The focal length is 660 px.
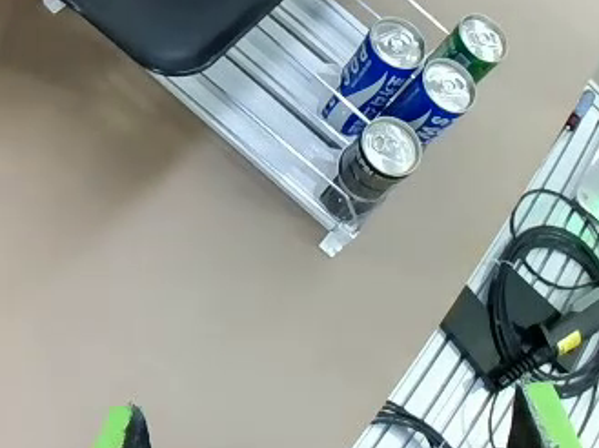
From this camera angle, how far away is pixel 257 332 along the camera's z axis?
1.869 feet

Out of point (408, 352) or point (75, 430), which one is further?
point (408, 352)

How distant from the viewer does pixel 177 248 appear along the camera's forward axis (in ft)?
1.87

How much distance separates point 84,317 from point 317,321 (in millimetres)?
205

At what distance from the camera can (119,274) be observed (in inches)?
21.58

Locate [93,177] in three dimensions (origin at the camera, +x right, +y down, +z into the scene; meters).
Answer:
(-0.182, -0.041, 0.565)

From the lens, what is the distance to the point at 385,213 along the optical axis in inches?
25.37

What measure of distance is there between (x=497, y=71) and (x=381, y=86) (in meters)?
0.27

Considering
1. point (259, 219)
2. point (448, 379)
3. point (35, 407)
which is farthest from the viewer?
point (448, 379)

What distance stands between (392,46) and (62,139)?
30.2 centimetres

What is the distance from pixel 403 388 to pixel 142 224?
1.224ft

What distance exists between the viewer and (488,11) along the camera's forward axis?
0.78m

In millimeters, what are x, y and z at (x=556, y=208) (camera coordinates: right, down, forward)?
(371, -21, 906)

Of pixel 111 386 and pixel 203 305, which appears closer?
pixel 111 386

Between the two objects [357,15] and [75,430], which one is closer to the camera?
[75,430]

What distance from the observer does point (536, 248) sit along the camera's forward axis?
34.23 inches

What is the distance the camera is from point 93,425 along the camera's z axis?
19.87 inches

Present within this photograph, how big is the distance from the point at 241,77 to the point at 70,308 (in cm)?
27.5

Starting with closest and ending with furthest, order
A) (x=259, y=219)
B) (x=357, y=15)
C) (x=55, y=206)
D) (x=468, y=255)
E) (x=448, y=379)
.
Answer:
(x=55, y=206), (x=259, y=219), (x=468, y=255), (x=357, y=15), (x=448, y=379)

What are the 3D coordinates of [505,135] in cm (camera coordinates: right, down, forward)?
(23.5, -10.0, 72.5)

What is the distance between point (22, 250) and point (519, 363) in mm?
583

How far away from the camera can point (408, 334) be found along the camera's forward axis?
2.011 feet

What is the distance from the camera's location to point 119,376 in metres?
0.52
